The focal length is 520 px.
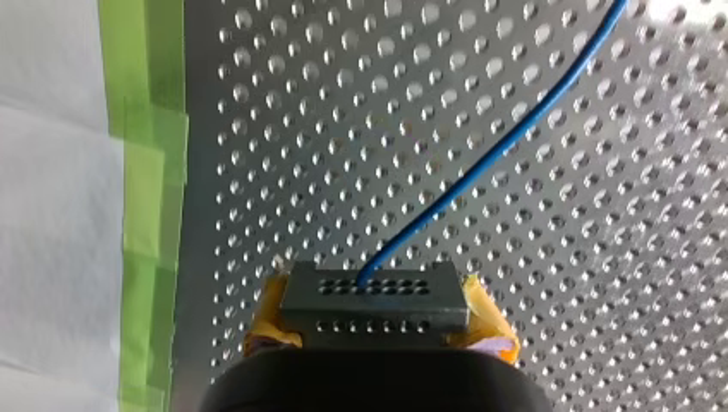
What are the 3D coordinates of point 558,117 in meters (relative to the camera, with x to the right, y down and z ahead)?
(0.108, -0.058, 0.292)

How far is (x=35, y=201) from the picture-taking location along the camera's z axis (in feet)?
1.193

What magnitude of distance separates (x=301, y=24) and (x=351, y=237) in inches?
5.27

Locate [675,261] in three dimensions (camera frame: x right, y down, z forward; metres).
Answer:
(0.189, 0.025, 0.318)

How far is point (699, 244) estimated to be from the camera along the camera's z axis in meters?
0.311

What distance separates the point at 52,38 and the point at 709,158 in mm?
382

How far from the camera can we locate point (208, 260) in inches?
14.18

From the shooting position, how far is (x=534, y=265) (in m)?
0.331

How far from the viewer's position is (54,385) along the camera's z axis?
0.444 metres

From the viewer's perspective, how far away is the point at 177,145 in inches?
12.76

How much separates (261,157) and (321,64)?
69mm

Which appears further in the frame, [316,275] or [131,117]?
[131,117]

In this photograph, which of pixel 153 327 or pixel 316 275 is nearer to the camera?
pixel 316 275

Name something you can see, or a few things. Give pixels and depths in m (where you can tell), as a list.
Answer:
- dark connector [375, 297]: 0.118 m
- blue cable [493, 155]

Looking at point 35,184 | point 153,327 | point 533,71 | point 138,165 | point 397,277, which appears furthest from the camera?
point 153,327

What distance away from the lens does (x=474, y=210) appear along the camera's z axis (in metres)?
0.319

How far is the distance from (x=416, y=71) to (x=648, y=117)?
0.129 meters

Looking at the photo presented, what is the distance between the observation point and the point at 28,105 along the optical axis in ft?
1.072
